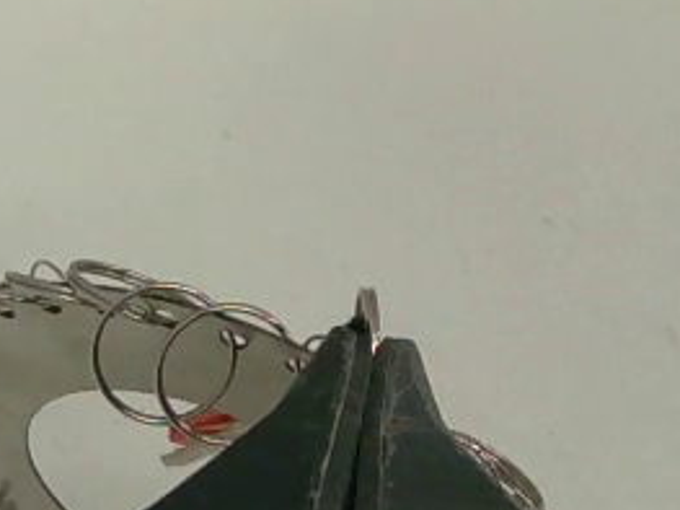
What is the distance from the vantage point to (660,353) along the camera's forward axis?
525mm

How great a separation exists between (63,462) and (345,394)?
266 mm

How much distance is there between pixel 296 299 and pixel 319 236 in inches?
1.44

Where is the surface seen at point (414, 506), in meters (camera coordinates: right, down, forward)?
(0.006, 0.021, 0.084)

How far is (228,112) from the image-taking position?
475mm

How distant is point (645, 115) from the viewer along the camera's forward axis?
0.632 meters

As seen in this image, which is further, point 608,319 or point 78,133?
point 608,319

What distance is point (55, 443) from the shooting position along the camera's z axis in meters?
0.360

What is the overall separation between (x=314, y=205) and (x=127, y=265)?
97mm

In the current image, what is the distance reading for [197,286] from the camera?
0.419 metres

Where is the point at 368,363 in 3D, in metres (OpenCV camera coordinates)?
(0.004, 0.014, 0.128)

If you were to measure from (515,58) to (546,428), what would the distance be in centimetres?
23.9

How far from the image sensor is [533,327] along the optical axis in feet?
1.615

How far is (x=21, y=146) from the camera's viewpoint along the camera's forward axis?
0.415 metres

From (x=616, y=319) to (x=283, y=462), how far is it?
453mm

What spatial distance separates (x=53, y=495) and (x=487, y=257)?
0.244 meters

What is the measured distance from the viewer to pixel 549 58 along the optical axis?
0.615 m

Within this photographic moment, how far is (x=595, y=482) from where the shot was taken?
1.511ft

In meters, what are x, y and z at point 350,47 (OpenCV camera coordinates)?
(0.006, -0.109, 0.536)
